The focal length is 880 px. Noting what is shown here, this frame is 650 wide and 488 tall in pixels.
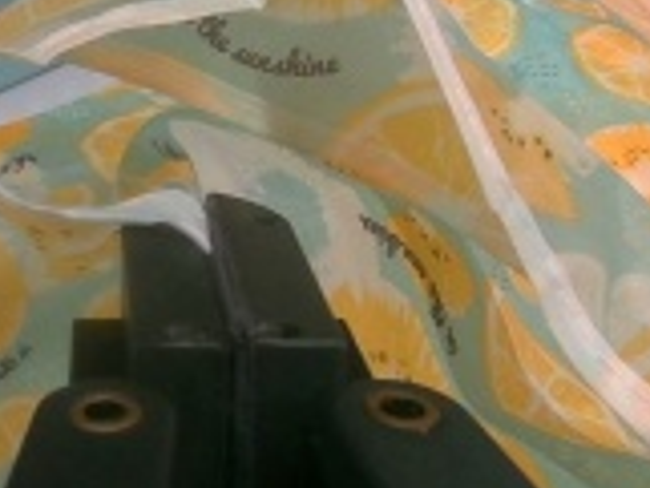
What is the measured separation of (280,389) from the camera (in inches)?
3.19

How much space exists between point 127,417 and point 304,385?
0.018 meters

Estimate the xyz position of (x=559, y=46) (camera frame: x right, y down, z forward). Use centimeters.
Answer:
(8.6, -7.6, 36.1)

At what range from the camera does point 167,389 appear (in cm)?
8.0

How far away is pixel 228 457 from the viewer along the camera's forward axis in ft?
0.272

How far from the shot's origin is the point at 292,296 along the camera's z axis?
0.295 ft

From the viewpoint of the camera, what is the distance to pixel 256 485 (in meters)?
0.082

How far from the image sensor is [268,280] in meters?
0.093

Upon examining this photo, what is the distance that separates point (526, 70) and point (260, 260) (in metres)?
0.275

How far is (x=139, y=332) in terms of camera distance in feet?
0.269

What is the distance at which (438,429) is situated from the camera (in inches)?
2.95

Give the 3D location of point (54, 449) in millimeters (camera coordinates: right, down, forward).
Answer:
(-20, 16, 65)

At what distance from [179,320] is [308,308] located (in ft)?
0.041

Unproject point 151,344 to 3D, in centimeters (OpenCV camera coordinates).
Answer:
(-1.6, 0.9, 8.0)

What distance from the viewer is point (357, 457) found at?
0.071 meters
